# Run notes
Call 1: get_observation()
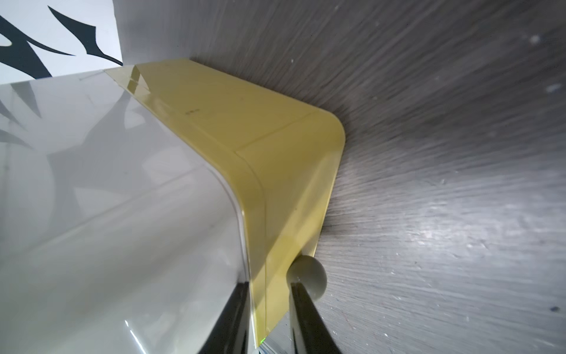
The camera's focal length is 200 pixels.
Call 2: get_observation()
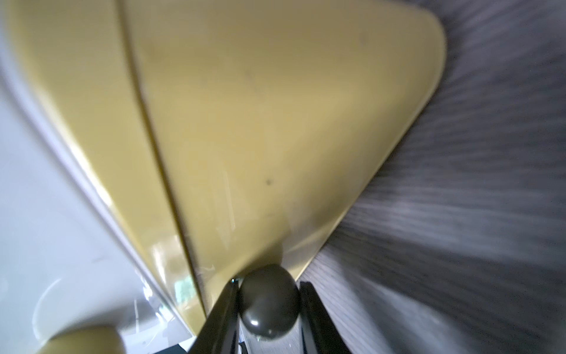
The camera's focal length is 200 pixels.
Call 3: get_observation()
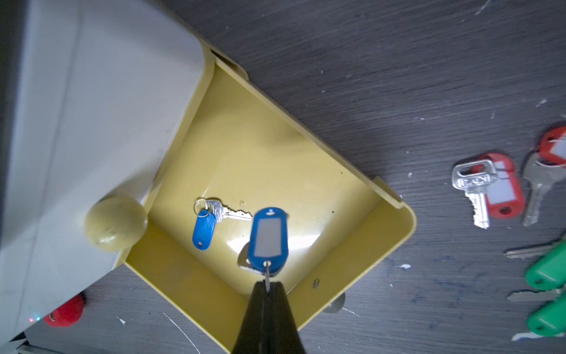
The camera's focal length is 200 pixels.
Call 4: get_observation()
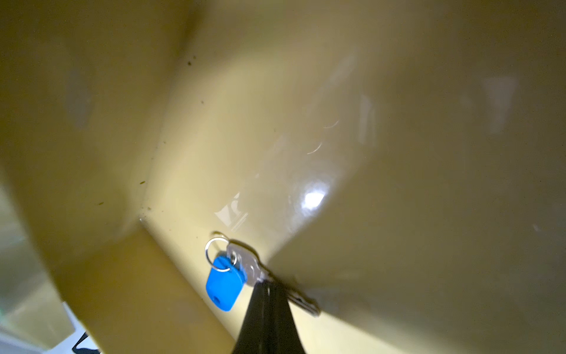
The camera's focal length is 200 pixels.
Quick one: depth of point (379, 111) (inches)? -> about 1.9 inches
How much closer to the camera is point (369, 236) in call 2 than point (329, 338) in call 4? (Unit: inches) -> 0.8 inches
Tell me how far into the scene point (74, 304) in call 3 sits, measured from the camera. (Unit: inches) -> about 12.2 inches
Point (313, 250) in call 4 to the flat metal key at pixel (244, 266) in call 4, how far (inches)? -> about 1.6 inches
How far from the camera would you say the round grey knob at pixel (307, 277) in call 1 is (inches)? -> about 5.0 inches
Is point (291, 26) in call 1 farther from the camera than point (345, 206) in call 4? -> yes
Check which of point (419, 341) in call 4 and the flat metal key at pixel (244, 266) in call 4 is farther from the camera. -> the flat metal key at pixel (244, 266) in call 4
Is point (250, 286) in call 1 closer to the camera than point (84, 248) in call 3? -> yes
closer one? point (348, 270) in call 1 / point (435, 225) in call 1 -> point (435, 225) in call 1
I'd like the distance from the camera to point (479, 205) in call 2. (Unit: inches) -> about 1.7 inches
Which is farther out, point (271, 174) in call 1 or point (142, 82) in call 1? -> point (142, 82) in call 1
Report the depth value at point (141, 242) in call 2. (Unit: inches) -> about 2.1 inches
